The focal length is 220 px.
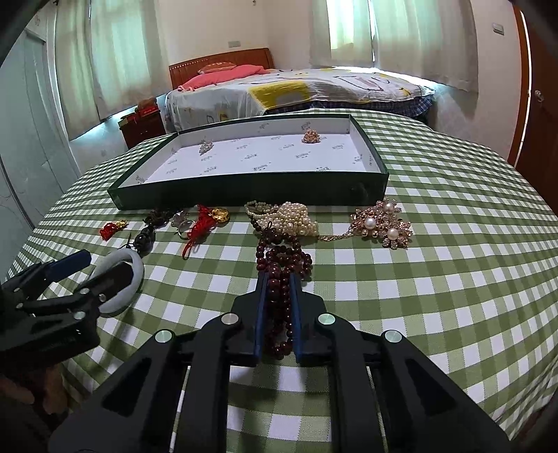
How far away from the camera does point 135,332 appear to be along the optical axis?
11.4 cm

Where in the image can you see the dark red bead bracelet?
(283, 257)

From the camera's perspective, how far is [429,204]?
182 mm

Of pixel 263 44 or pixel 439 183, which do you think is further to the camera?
pixel 263 44

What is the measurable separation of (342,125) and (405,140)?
0.391 ft

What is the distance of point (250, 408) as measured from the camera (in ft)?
0.263

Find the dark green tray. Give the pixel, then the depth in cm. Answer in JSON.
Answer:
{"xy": [244, 187], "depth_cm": 19.2}

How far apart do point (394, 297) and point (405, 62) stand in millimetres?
1765

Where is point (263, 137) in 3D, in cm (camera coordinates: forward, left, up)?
(35.2, 2.7, 15.3)

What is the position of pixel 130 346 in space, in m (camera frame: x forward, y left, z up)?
(0.106, 0.104, -0.085)

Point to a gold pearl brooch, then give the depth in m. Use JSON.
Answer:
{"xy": [382, 225], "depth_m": 0.153}

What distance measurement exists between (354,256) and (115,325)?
194 millimetres

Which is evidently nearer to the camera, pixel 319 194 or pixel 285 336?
pixel 285 336

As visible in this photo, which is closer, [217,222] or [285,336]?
[285,336]

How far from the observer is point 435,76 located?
93.4 centimetres

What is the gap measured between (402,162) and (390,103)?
944 millimetres

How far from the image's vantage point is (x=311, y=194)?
0.189 m

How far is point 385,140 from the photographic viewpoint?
1.027 ft

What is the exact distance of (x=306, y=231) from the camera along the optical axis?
16.0 centimetres

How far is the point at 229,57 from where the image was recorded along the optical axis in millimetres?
2028
